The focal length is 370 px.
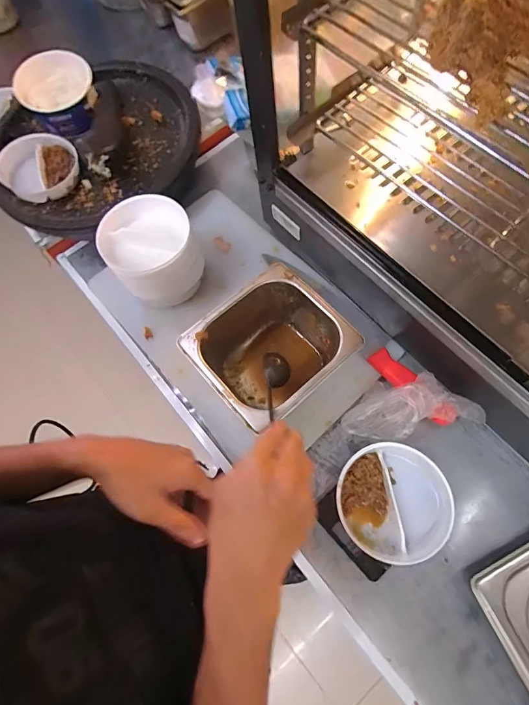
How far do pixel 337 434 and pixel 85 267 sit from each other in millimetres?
493

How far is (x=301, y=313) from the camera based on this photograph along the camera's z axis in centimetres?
51.2

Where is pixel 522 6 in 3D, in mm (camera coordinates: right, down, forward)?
(201, -268, 289)

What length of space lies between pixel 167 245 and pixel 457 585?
0.56 meters

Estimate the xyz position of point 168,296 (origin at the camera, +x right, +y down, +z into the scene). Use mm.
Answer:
(-142, -84, 565)

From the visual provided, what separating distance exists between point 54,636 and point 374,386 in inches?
16.99

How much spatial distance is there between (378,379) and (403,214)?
0.23m

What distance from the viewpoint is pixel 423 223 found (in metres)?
0.48

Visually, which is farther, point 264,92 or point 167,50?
point 167,50

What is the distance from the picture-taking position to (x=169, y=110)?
0.68m

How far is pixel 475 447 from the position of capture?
492mm

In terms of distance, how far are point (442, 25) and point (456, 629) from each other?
1.926ft

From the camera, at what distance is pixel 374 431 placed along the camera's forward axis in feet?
1.60

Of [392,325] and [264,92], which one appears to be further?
[392,325]

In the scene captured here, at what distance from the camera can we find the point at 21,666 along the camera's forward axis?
0.677 feet

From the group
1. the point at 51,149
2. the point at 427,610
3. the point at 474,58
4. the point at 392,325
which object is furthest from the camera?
the point at 51,149

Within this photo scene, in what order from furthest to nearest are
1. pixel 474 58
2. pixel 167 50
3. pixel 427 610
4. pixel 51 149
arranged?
pixel 167 50, pixel 51 149, pixel 427 610, pixel 474 58

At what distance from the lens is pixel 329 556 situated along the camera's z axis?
17.89 inches

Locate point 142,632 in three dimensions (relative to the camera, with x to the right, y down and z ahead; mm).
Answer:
(-89, 206, 276)

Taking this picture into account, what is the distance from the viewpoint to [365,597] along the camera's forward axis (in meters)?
0.43

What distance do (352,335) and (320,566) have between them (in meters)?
0.28

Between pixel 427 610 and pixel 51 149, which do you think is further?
pixel 51 149

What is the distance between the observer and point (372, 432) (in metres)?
0.49
